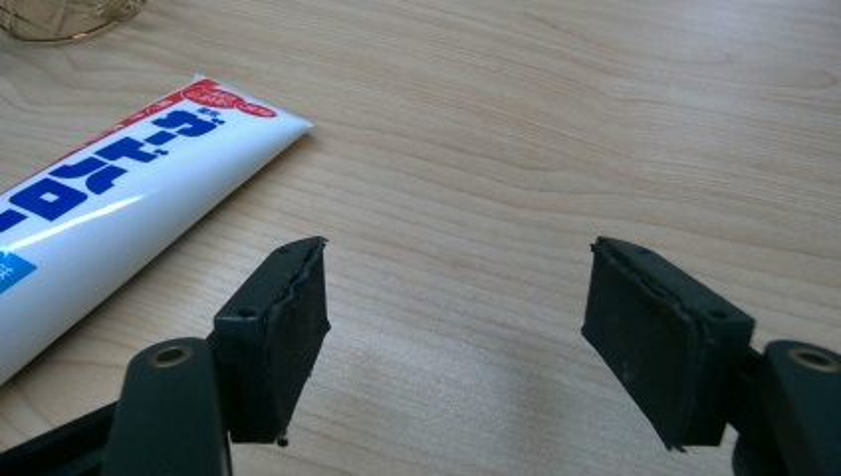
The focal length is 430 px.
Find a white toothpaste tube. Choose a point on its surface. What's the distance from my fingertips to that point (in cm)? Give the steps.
Where the fingertips would meet: at (453, 270), depth ≈ 11.2 cm
White toothpaste tube: at (94, 215), depth ≈ 12.4 cm
Ahead = object depth - fingertip depth = 12.4 - 11.2 = 1.2 cm
Right of the fingertips ≈ -10.3 cm
Down from the fingertips ≈ -1.5 cm
Distance = √(ahead² + right² + down²) = √(1.2² + (-10.3)² + (-1.5)²) = 10.5 cm
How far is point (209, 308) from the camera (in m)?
0.138
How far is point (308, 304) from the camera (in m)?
0.086
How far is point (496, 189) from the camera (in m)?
0.160
